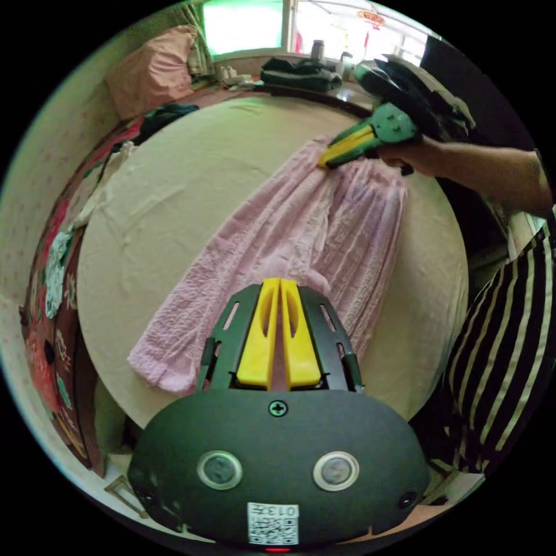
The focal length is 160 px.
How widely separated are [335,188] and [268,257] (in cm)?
17.7

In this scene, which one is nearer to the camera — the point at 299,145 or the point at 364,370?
the point at 364,370

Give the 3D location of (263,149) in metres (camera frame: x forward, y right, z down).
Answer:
(0.284, -0.035, -0.292)

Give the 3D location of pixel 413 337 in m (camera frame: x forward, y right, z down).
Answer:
(0.210, 0.227, 0.091)

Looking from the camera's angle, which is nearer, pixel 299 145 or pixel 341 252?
pixel 341 252

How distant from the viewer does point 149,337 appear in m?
0.178

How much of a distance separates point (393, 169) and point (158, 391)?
2.187 ft

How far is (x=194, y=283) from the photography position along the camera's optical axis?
211mm

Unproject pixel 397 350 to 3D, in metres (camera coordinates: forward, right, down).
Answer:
(0.206, 0.187, 0.107)

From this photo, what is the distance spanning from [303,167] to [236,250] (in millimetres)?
213

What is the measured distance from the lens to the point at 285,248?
0.221 metres

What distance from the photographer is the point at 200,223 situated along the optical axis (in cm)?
23.8

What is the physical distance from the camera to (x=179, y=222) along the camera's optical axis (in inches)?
9.43

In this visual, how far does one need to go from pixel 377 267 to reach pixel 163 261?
330 millimetres

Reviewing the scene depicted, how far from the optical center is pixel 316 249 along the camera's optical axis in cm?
20.4

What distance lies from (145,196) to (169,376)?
14.37 inches

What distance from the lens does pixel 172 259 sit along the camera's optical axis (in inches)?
8.79

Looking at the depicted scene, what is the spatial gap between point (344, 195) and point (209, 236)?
236 mm

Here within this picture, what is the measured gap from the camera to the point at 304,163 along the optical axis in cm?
27.1

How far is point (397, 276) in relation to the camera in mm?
231
